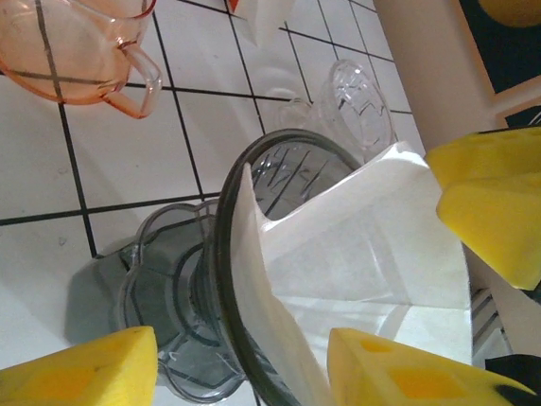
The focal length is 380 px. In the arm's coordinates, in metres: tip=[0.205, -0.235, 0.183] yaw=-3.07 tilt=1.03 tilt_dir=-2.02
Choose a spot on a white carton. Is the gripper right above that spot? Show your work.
White carton: pixel (267, 3)
Going straight down, the gripper lands at: (232, 345)
Error right in the image ≈ 0.134 m
Error up in the image ≈ 0.330 m
Image right, in the arm's axes = (cos(yaw), sin(yaw)) = (cos(-3.07), sin(-3.07)) = (-0.997, -0.072)
Image up, in the arm's axes = (-sin(yaw), cos(yaw)) = (0.072, -0.997)
Move = error right × image right + error up × image up = 0.134 × (-0.997, -0.072) + 0.330 × (0.072, -0.997) = (-0.110, -0.339) m
Goal = tip + move = (0.205, -0.235) + (-0.110, -0.339) = (0.095, -0.574) m
Distance to move = √((-0.110)² + (-0.339)²) = 0.356 m
Lined up (within 0.02 m)? 0.356 ≥ 0.02, so no
